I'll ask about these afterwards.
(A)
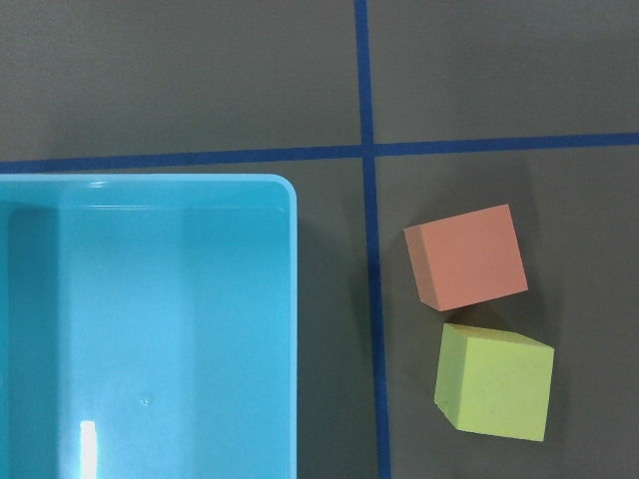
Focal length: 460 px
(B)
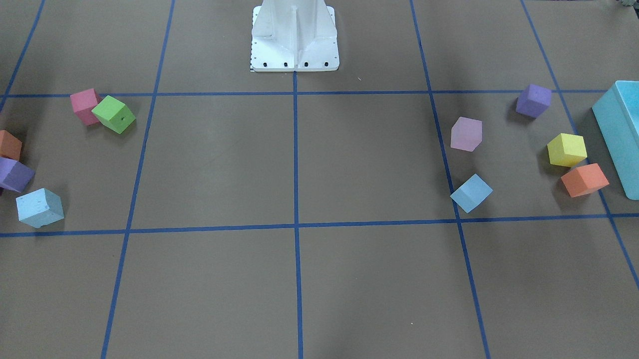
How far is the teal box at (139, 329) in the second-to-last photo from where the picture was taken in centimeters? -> 36.6
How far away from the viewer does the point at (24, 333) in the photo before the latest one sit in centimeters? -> 36.5
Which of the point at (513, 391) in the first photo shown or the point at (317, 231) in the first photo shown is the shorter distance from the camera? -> point at (513, 391) in the first photo shown
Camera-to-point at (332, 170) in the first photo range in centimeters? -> 37.1
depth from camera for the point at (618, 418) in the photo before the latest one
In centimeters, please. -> 37.3
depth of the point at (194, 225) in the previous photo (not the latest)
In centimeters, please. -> 36.7
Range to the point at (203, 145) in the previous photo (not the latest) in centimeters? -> 37.0
